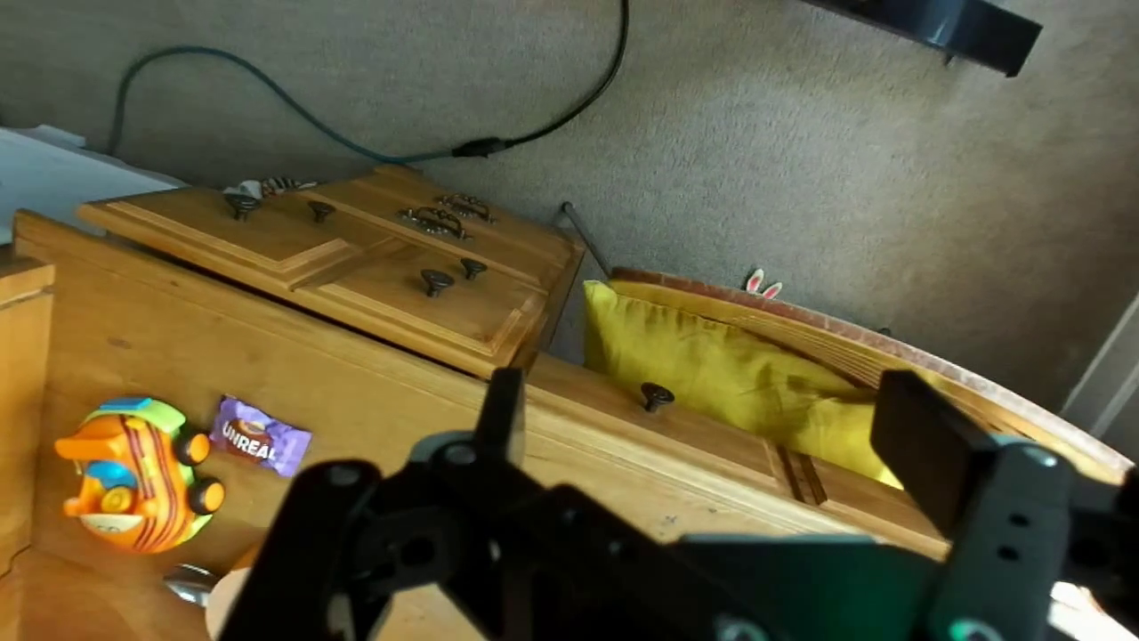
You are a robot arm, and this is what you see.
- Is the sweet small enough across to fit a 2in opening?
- Yes
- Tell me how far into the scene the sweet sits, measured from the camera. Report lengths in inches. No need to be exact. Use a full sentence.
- By my estimate, the sweet is 20in from the camera.
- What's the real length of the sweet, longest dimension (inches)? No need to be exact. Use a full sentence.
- The actual length of the sweet is close to 3in.
